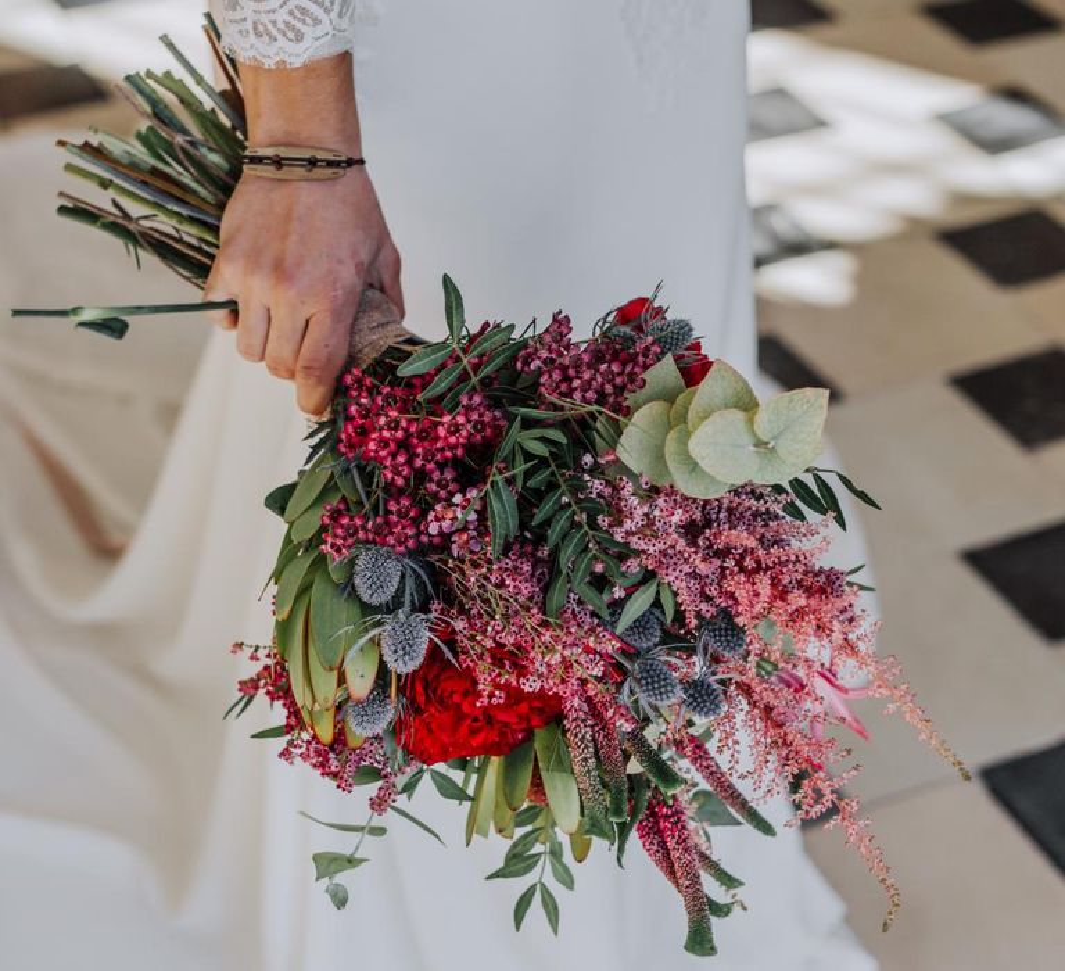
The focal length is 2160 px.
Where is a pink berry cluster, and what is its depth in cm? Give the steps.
Pixel: (411, 426)
Endpoints: (344, 420), (501, 434)
Span in pixels = √((501 - 344)² + (434 - 420)²) = 158 px
True span ≈ 7.7 cm
Distance from the camera = focal length × true span / span in pixels = 2160 × 7.7 / 158 = 105.3 cm
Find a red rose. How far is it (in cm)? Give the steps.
Pixel: (462, 717)
Endpoints: (402, 710), (553, 720)
Span in pixels = √((553 - 402)² + (720 - 710)²) = 151 px
True span ≈ 7.3 cm
Distance from the camera = focal length × true span / span in pixels = 2160 × 7.3 / 151 = 104.4 cm
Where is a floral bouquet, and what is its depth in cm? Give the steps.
Pixel: (544, 572)
Endpoints: (72, 149), (890, 898)
Span in pixels = √((890 - 72)² + (898 - 149)²) = 1109 px
True span ≈ 53.6 cm
Distance from the camera = focal length × true span / span in pixels = 2160 × 53.6 / 1109 = 104.4 cm
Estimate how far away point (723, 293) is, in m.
1.44
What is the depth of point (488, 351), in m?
1.09
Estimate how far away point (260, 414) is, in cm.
151.2
